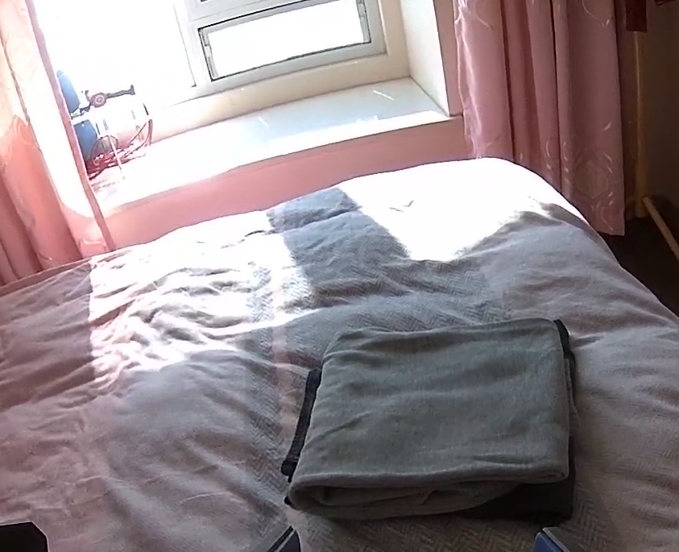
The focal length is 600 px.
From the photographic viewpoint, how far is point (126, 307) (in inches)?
43.62

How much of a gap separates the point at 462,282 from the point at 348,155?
114.6 centimetres

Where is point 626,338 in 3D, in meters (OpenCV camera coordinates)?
(0.363, 0.070, 0.694)

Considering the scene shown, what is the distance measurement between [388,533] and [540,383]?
0.231 metres

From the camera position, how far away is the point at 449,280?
902 millimetres

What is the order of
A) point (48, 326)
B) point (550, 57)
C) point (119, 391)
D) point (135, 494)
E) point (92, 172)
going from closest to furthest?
point (135, 494) < point (119, 391) < point (48, 326) < point (550, 57) < point (92, 172)

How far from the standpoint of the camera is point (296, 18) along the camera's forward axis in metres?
2.465

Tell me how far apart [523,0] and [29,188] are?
5.174 ft

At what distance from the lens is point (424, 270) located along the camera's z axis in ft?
3.095

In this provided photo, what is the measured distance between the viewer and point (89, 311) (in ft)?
3.682

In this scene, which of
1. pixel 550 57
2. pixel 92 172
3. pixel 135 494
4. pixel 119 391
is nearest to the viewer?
pixel 135 494

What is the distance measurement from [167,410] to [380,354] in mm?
319

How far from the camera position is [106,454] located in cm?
76.4

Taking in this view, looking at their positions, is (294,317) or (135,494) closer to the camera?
(135,494)

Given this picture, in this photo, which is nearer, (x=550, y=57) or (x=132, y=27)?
(x=550, y=57)

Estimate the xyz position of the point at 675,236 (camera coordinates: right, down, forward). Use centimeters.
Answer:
(121.1, -19.0, 194.0)

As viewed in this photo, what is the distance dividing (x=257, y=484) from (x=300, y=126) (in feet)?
5.610

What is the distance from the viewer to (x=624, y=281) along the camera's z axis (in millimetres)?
782

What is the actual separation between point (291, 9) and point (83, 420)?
6.956 feet

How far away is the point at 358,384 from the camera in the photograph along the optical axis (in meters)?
0.714

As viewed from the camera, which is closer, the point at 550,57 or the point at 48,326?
the point at 48,326

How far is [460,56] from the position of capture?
172.0 cm

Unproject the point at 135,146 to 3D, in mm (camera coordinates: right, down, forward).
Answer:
(-857, -567, 2380)
